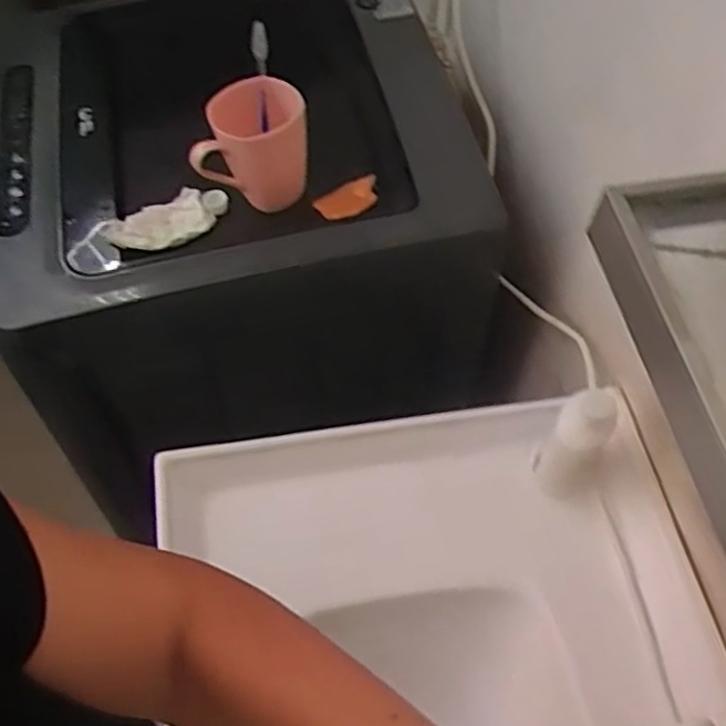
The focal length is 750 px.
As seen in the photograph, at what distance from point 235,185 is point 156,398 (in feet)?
0.823

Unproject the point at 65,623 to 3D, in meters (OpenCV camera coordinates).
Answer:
(-0.124, 0.109, 0.312)

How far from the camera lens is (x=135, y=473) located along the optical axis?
862 millimetres

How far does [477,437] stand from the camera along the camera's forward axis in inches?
28.90

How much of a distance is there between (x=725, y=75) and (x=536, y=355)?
37.9 centimetres

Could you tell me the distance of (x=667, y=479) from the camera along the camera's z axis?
66.5cm

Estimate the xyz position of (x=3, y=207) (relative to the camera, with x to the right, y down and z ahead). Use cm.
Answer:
(-37.3, -16.2, 77.6)

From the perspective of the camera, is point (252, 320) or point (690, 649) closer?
point (690, 649)

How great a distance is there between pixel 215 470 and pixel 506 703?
32.6 centimetres

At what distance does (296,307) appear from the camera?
78.8 cm

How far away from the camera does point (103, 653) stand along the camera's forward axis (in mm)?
320

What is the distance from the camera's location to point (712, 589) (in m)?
0.631

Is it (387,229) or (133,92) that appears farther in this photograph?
(133,92)

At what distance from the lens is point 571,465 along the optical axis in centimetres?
70.8

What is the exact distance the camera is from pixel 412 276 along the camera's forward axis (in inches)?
31.02

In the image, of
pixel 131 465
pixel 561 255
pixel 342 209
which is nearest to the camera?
pixel 342 209

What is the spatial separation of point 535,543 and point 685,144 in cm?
39.5

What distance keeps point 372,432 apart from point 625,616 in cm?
27.9

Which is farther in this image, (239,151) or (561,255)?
(561,255)

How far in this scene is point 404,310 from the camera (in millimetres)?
829

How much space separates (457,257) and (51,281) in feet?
1.334

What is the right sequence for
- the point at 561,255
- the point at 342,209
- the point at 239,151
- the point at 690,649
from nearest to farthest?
1. the point at 690,649
2. the point at 239,151
3. the point at 342,209
4. the point at 561,255

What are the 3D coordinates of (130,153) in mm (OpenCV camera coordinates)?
(-405, -365, 1299)
